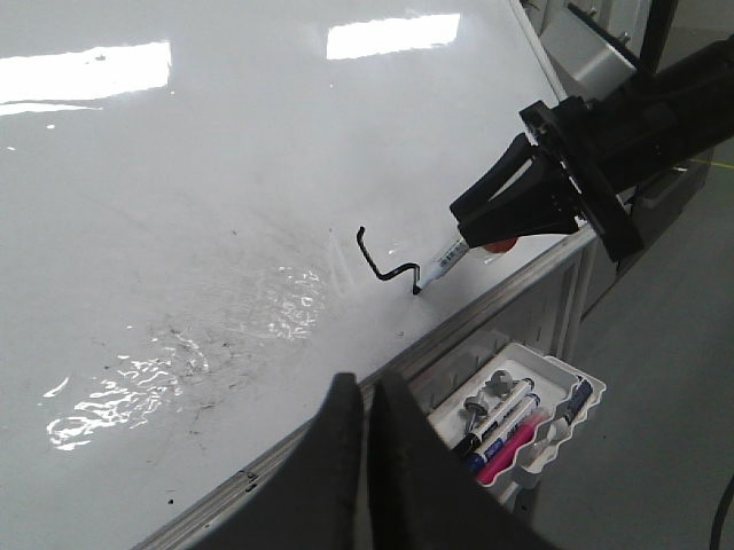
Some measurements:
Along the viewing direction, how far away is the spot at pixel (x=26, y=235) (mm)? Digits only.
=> 276
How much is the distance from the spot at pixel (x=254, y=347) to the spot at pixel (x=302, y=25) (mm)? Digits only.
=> 251
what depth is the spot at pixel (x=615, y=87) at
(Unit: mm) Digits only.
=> 326
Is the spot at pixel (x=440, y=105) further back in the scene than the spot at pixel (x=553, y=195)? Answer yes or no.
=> yes
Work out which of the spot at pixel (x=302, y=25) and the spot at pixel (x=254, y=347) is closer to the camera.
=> spot at pixel (x=254, y=347)
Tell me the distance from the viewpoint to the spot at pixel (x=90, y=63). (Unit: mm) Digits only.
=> 320
